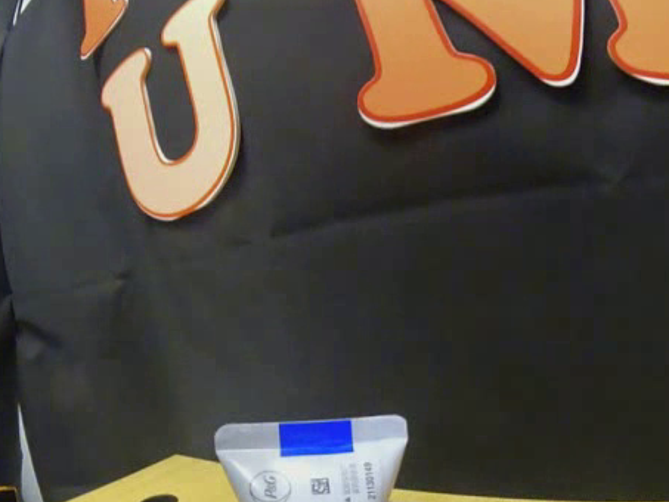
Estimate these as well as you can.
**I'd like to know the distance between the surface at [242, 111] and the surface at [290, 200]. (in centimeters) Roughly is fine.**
Approximately 12 centimeters.

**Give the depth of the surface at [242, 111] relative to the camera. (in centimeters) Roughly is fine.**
Approximately 46 centimeters.

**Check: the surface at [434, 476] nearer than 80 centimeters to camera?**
Yes.

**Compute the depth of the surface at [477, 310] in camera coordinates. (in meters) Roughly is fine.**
Approximately 0.36 meters.

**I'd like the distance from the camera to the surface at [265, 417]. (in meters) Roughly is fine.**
Approximately 0.51 meters.

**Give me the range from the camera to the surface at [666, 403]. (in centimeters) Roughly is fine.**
Approximately 28 centimeters.

